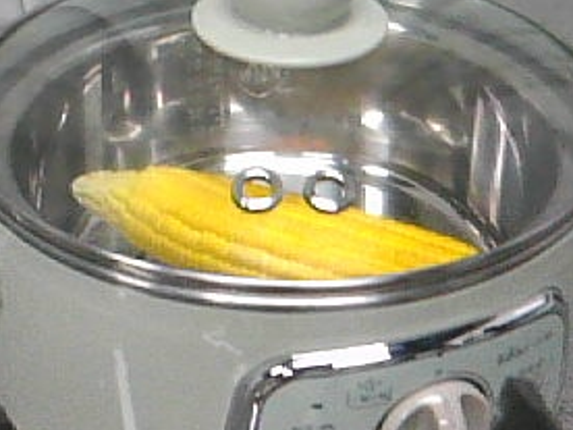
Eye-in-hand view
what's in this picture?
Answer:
An ear of yellow corn sits inside a metal-lined cooker with a clear lid on top and a control knob on the front.
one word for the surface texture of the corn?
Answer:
Bumpy
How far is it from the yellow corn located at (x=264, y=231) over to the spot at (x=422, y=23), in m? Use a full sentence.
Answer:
In the real scene, the yellow corn located at (x=264, y=231) and the spot at (x=422, y=23) are separated by 0.127 m, point to point.
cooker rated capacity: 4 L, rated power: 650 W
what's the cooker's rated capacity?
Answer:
4 L
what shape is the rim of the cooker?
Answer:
The rim is round.
